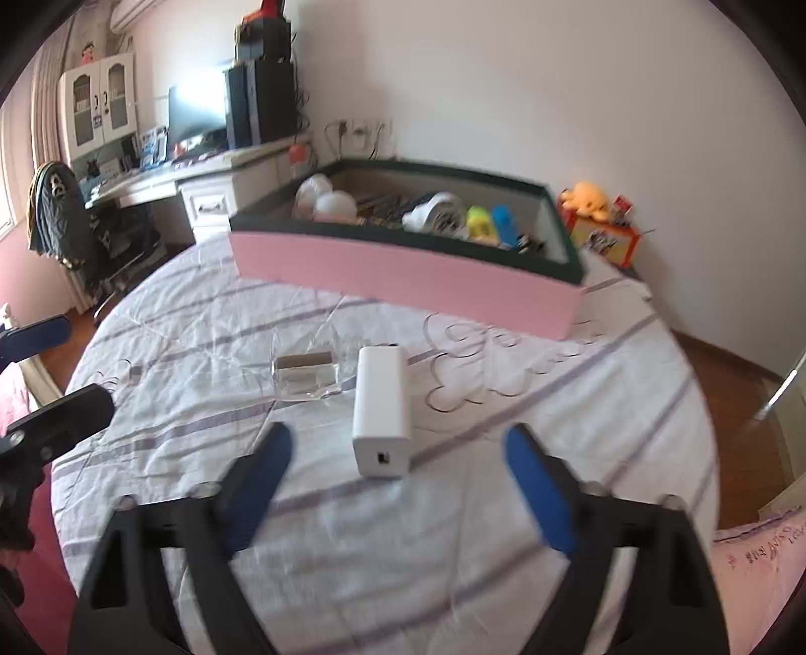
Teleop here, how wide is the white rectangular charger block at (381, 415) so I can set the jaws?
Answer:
Around 23 mm across.
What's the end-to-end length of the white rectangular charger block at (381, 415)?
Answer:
I'd guess 62 mm.
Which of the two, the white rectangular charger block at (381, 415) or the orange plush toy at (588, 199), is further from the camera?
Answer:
That's the orange plush toy.
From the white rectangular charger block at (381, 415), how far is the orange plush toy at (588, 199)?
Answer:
My estimate is 1168 mm.
